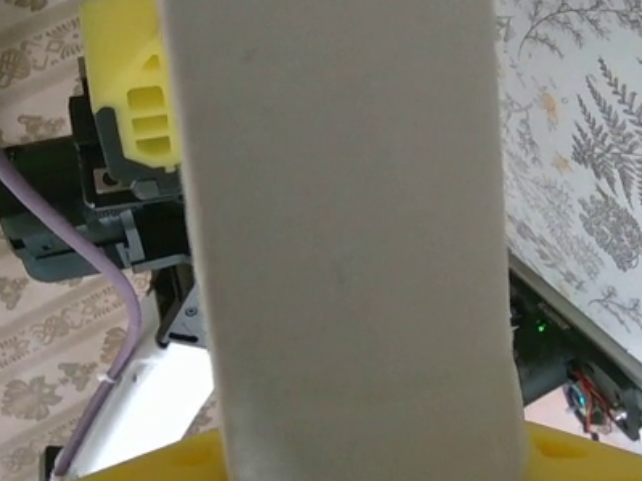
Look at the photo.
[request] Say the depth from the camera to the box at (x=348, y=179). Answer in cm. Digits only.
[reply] 5.5
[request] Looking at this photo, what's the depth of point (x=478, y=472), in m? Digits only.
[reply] 0.063
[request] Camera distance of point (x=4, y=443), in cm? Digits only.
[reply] 83.7
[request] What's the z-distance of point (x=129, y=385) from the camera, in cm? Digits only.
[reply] 39.6
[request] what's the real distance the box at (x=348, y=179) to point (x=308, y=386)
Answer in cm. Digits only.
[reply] 1.9
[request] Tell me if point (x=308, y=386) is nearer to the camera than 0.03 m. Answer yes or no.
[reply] no
